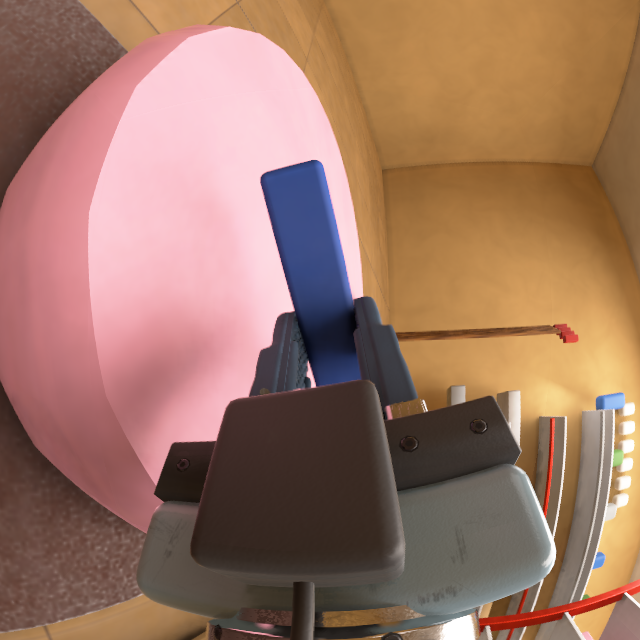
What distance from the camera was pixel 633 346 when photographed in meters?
1.749

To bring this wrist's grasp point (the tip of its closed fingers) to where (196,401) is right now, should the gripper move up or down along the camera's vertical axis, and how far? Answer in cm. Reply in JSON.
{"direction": "down", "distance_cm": 4.1}

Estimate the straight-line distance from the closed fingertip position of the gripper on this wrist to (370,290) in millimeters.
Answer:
1735

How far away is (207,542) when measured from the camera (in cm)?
3.2

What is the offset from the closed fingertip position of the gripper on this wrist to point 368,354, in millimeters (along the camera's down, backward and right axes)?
(10, 48, 13)

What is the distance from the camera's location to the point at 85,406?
91 millimetres

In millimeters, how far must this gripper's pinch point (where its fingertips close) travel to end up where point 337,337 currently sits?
11

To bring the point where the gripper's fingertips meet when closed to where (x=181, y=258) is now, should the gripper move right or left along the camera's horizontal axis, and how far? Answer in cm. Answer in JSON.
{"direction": "left", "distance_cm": 7.7}

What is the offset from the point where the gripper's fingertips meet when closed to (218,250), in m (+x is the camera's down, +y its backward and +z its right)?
(-0.046, -0.012, -0.067)

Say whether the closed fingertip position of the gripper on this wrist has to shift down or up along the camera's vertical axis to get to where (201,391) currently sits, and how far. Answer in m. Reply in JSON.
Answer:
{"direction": "down", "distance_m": 0.036}

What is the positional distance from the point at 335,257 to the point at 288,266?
0.022 metres

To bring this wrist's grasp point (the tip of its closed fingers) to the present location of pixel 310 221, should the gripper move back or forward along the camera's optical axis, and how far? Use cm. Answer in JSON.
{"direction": "back", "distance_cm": 3.0}

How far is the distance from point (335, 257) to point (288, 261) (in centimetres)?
2.2

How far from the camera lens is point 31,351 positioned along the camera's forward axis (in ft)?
0.283

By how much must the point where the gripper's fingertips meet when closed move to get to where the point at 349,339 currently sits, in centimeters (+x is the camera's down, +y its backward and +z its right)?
(0.7, 0.8, 1.0)

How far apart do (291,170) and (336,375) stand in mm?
106

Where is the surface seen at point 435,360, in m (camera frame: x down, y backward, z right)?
(0.366, -2.513, 1.044)

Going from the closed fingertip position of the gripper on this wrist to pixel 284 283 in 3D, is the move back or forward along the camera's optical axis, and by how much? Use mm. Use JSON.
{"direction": "forward", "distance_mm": 107}

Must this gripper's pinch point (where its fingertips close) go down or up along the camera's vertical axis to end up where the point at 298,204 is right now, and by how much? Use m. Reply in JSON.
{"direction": "up", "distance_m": 0.055}

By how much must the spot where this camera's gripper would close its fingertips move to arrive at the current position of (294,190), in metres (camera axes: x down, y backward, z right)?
(-0.061, 0.036, -0.016)
